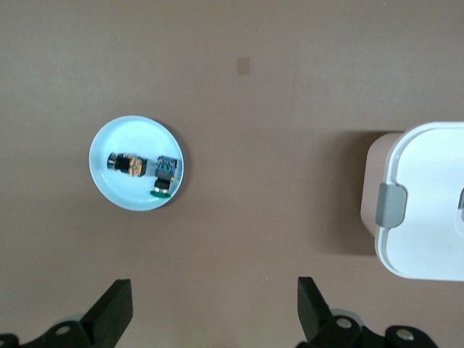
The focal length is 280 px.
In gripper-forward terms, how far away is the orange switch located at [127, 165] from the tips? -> 369 millimeters
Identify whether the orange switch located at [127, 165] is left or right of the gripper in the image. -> left
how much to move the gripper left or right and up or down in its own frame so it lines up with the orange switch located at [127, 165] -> 191 millimeters to the left, 52 millimeters up
